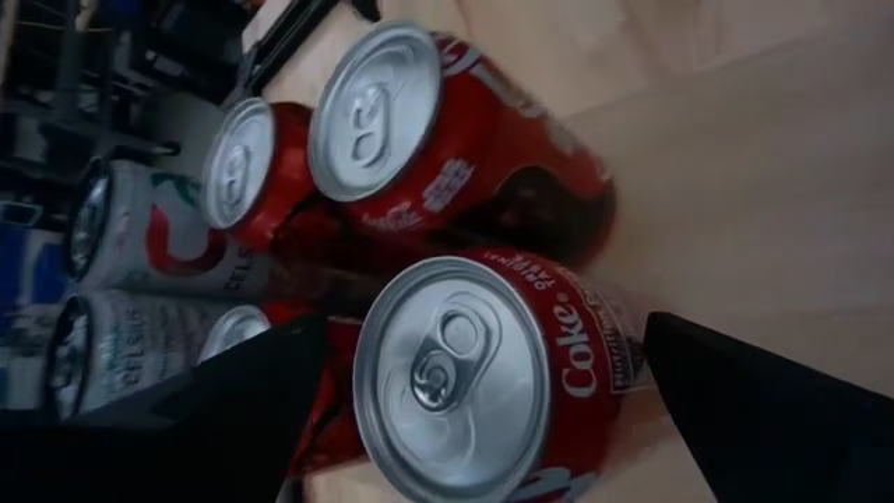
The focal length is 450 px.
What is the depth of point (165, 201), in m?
0.18
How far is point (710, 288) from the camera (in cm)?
17.4
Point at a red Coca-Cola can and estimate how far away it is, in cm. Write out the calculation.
Location: (454, 169)
Opposite edges: (439, 245), (494, 66)
Size in the image = √((494 − 439)² + (245 − 66)²) = 187 px
Physical size ≈ 5.5 cm
Depth = focal length × physical size ÷ size in the image = 450 × 5.5 ÷ 187 = 13.2 cm
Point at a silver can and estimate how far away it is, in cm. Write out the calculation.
Location: (141, 243)
Opposite edges: (166, 292), (172, 174)
Size in the image = √((172 − 166)² + (292 − 174)²) = 118 px
Physical size ≈ 5.1 cm
Depth = focal length × physical size ÷ size in the image = 450 × 5.1 ÷ 118 = 19.4 cm
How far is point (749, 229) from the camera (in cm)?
17.0
